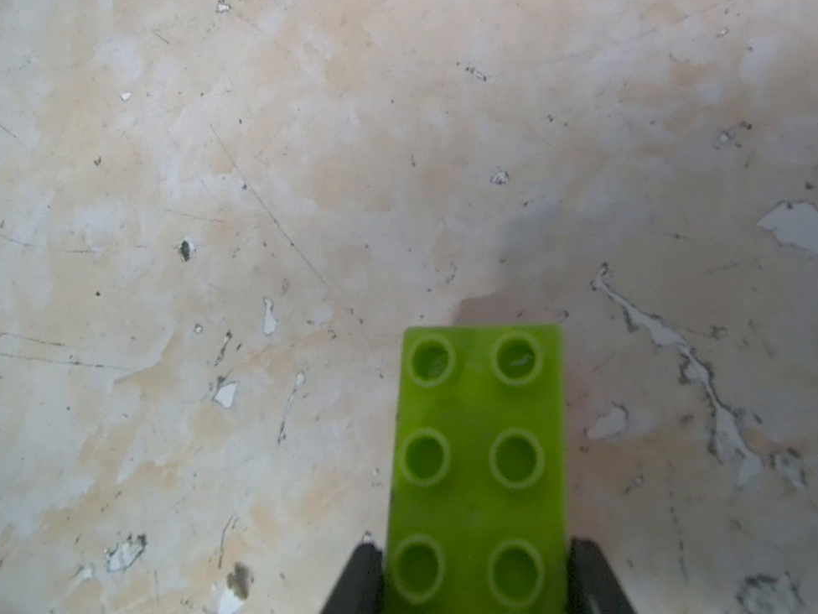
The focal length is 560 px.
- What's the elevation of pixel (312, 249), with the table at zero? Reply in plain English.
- Its height is 0.000 m.
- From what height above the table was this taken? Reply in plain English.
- It's 0.146 m up.
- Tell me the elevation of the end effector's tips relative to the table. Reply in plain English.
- The drop is 0.046 m.
